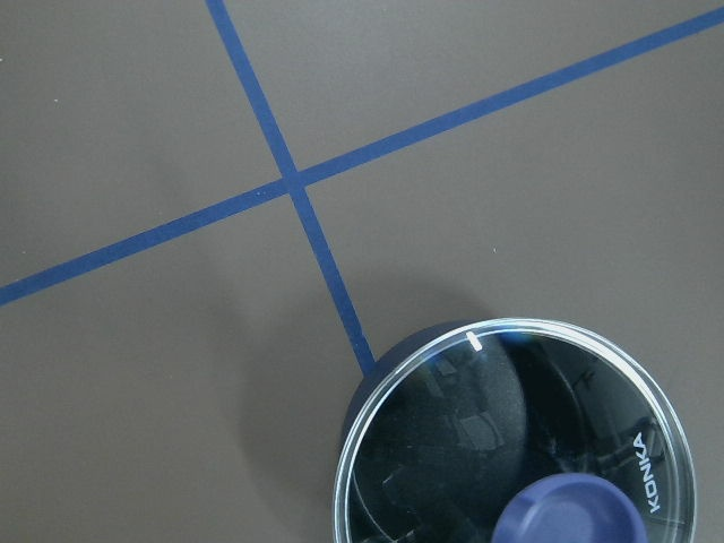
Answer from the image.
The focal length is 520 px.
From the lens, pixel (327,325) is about 32.6 cm away.
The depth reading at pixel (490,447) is 32.6 cm.
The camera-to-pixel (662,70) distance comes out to 35.1 cm.
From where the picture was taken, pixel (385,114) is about 33.2 cm away.
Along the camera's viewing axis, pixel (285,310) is 32.4 cm out.
